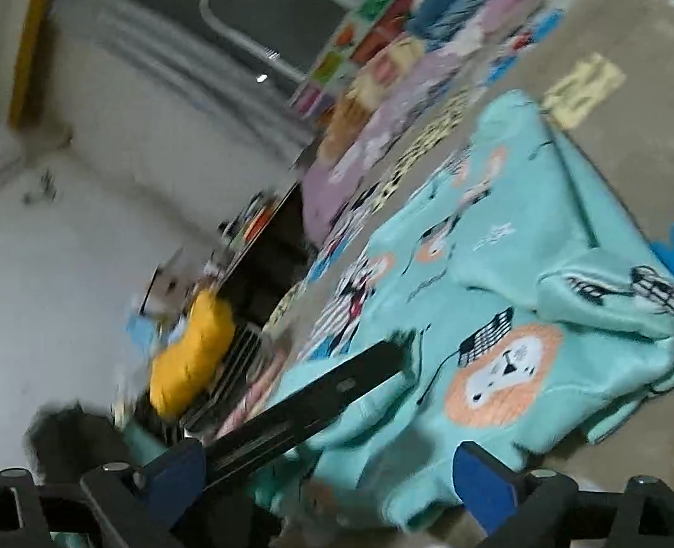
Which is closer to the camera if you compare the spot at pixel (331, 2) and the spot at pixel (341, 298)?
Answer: Should be the spot at pixel (341, 298).
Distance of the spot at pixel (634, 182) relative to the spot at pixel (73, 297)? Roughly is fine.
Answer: Estimated: 2.2 m.
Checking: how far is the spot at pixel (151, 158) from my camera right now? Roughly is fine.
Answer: Maybe 2.3 m.
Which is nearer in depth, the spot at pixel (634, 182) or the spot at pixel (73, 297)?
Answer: Closer: the spot at pixel (634, 182)
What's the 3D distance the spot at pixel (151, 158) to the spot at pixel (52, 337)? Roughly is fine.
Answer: Straight line: 1.1 m.
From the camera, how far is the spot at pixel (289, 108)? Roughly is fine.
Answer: Somewhere near 2.0 m.
